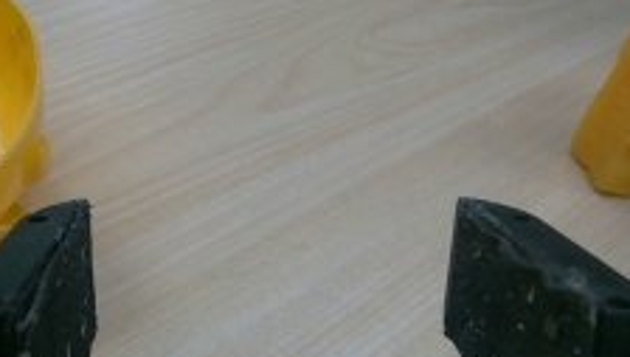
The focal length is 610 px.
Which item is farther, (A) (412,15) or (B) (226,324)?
(A) (412,15)

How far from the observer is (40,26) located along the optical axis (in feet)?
0.891

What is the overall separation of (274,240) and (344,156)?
0.180 feet

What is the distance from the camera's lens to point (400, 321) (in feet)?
0.596

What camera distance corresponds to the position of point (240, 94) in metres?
0.257

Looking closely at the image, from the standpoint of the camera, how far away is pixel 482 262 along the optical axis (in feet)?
0.315

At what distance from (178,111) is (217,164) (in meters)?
0.036

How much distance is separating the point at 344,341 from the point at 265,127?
0.099 meters

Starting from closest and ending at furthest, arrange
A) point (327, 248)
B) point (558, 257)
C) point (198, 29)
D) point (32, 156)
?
point (558, 257), point (32, 156), point (327, 248), point (198, 29)

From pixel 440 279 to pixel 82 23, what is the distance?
0.201 m

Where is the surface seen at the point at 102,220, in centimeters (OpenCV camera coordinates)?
(-6.8, 1.4, 18.9)

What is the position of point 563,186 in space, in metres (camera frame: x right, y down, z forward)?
(0.092, 0.003, 0.246)

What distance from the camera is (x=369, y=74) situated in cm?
28.6

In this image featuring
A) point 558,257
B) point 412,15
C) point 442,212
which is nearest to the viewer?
point 558,257

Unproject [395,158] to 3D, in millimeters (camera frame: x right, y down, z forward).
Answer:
(30, -7, 242)

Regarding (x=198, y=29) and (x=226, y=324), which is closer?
(x=226, y=324)

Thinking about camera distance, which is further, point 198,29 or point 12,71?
point 198,29

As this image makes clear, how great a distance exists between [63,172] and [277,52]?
0.124 meters

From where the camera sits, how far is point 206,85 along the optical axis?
258mm

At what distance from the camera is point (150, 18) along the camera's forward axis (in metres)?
0.294

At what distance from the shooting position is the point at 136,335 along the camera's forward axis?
16.0 cm

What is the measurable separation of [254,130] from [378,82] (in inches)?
2.78

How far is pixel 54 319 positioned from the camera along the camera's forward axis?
3.01 inches
